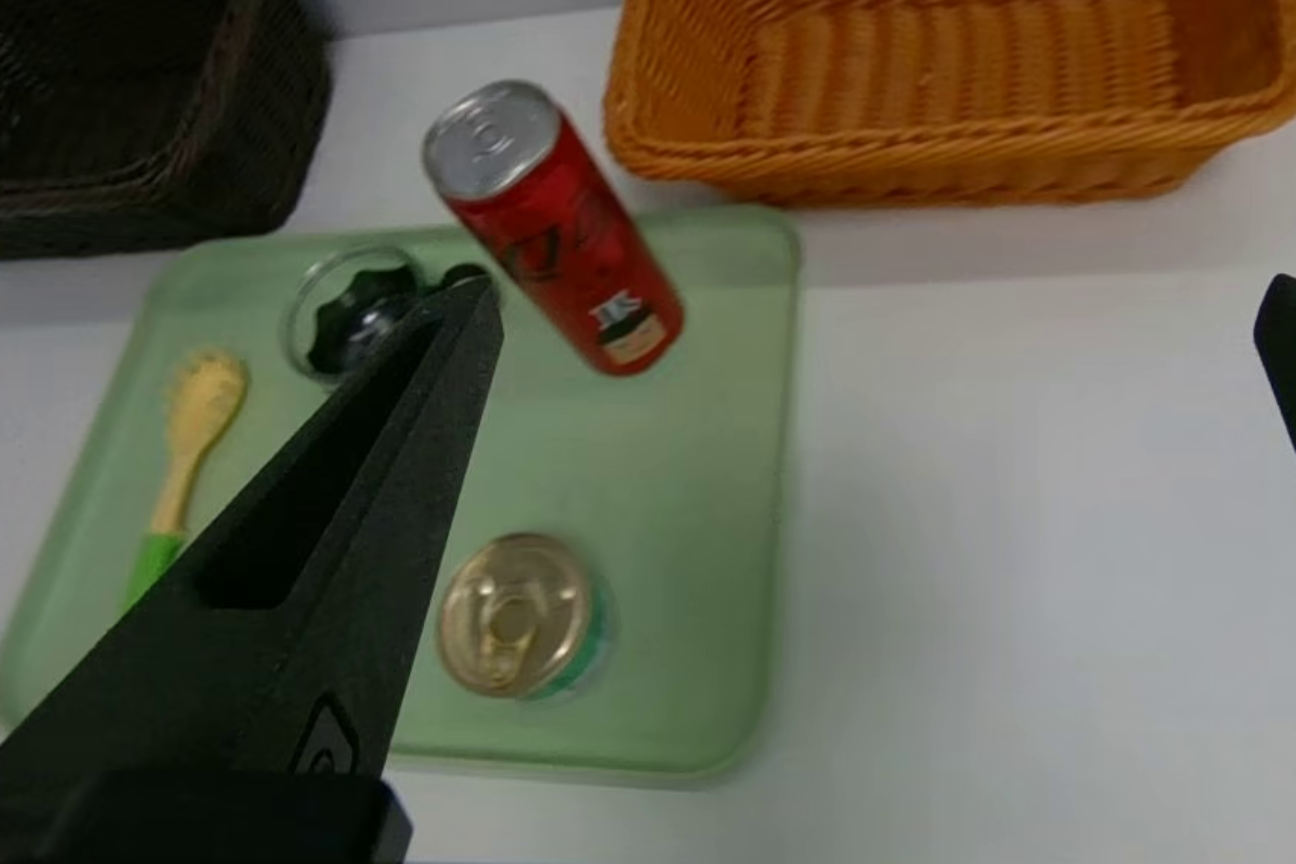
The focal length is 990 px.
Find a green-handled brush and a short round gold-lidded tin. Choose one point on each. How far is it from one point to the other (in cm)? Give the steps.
Green-handled brush: at (211, 384), depth: about 50.5 cm
Short round gold-lidded tin: at (521, 615), depth: about 38.7 cm
Difference in the image plane: about 21.1 cm
Depth difference = 50.5 - 38.7 = 11.8 cm
Distance = sqrt(difference in the image plane^2 + depth difference^2) = sqrt(21.1^2 + 11.8^2) = 24.2 cm
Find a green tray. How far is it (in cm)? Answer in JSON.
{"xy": [631, 463], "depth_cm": 44.7}
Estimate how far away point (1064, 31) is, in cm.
50.3
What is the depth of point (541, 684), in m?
0.37
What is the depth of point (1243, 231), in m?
0.44
